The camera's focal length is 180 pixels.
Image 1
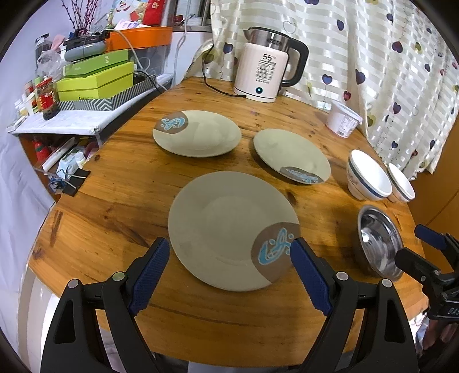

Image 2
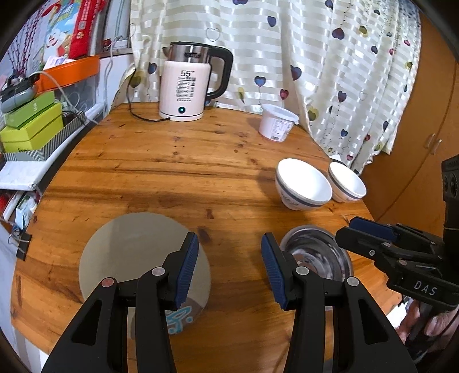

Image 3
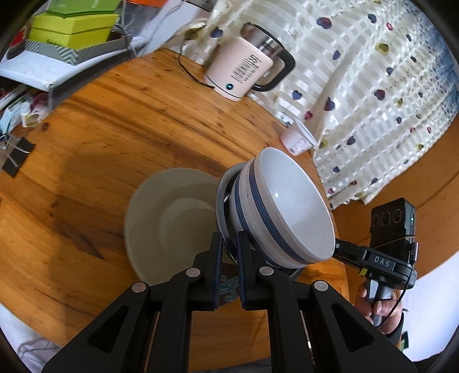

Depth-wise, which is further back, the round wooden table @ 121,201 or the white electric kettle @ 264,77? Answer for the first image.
The white electric kettle
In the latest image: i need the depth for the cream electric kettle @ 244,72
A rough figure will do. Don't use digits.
Forty-one centimetres
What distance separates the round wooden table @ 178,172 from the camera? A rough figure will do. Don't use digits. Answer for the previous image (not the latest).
Thirty-two centimetres
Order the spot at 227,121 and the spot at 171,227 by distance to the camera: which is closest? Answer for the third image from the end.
The spot at 171,227
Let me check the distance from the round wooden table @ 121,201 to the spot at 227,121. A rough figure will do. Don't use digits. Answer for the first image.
Twenty-four centimetres
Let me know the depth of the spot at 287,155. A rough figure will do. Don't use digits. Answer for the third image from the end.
Thirty centimetres
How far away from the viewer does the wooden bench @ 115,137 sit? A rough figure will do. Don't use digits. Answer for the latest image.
Nineteen centimetres
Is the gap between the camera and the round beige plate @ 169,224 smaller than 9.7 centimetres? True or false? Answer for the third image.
False
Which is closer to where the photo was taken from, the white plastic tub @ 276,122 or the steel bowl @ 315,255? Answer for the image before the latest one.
The steel bowl
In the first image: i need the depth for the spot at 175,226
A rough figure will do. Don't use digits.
Seventeen centimetres
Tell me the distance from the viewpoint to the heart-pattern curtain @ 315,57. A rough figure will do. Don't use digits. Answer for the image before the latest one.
Forty-five centimetres
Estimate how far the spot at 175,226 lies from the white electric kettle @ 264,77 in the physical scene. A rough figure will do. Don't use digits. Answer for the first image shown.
Forty-eight centimetres
